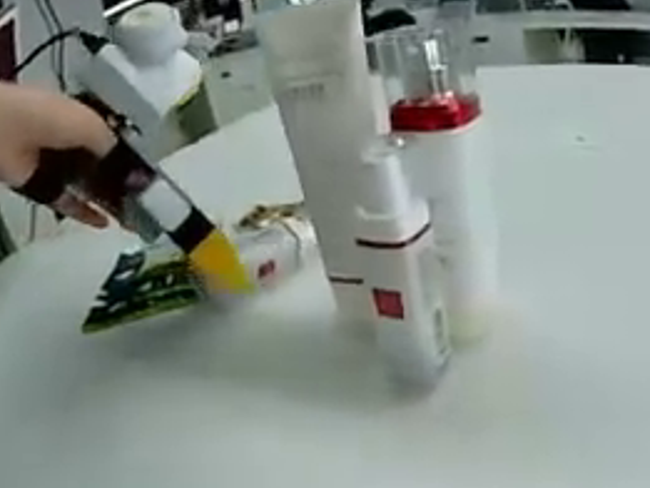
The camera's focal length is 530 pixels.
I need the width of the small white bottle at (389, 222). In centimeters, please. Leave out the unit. 3.2
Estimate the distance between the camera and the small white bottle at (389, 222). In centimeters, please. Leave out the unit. 21.7
